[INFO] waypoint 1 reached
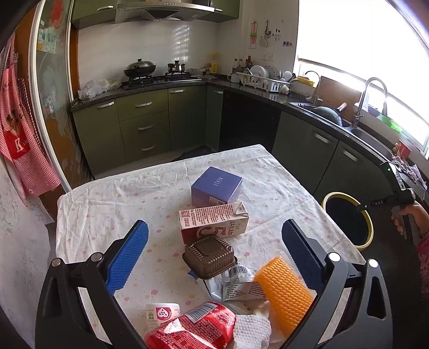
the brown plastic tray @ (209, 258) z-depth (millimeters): 210
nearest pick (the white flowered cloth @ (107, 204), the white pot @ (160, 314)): white pot
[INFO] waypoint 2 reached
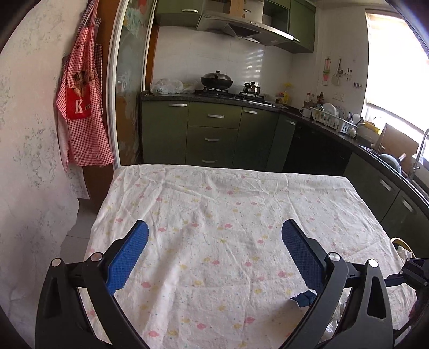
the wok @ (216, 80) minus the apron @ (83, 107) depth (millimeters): 778
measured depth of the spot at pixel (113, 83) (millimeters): 578
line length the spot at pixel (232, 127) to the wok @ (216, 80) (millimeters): 470
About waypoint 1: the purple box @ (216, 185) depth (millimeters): 318
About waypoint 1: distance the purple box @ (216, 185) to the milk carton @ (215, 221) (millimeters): 81
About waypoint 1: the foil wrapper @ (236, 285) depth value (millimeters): 190
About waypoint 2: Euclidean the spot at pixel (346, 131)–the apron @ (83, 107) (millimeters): 1811
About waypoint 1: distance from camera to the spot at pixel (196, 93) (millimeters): 1449
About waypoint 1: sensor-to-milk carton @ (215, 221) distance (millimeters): 259
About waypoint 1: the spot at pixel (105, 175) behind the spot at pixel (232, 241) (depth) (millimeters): 1126
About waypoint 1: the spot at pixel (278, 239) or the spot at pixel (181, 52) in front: spot at pixel (278, 239)
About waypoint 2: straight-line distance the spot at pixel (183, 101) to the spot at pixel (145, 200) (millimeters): 1203
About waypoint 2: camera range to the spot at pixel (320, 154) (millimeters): 1003
